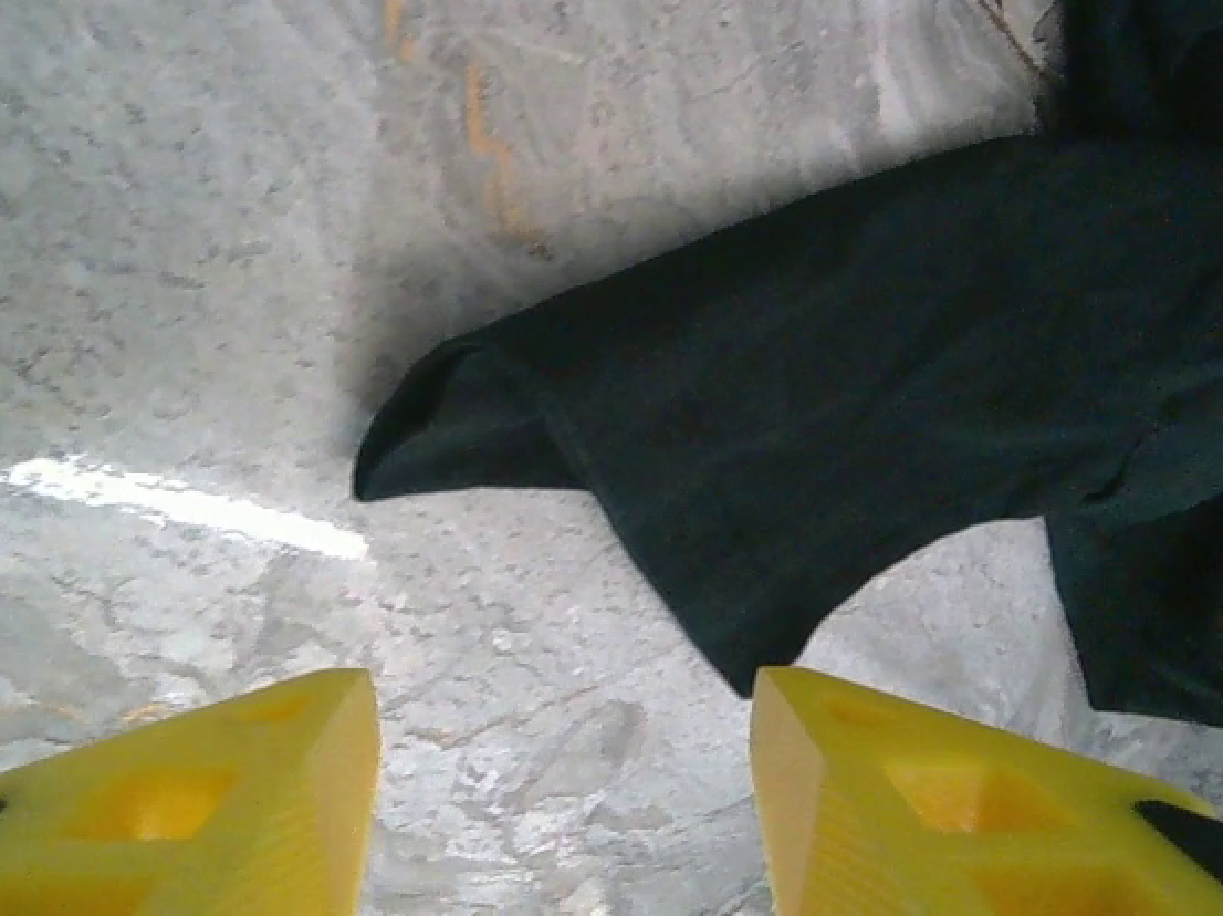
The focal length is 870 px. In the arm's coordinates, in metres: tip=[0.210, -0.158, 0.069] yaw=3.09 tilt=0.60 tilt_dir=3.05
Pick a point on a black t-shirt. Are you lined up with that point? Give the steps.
Black t-shirt: at (892, 386)
Where the gripper would land if lowered straight down: (361, 487)
Gap right in the picture ≈ 0.121 m
Gap up in the picture ≈ -0.015 m (measured parallel to the ground, though from here the point appears above the landing spot)
Picture right, in the arm's axes = (cos(yaw), sin(yaw)) = (cos(3.09), sin(3.09)) = (-0.999, 0.052)
Picture up, in the arm's axes = (-sin(yaw), cos(yaw)) = (-0.052, -0.999)
Move = gap right × picture right + gap up × picture up = 0.121 × (-0.999, 0.052) + (-0.015) × (-0.052, -0.999) = (-0.120, 0.021) m
Target = tip + move = (0.210, -0.158) + (-0.120, 0.021) = (0.090, -0.137) m
Distance to move = √((-0.120)² + 0.021²) = 0.122 m
Lined up (within 0.02 m)? 0.122 ≥ 0.02, so no
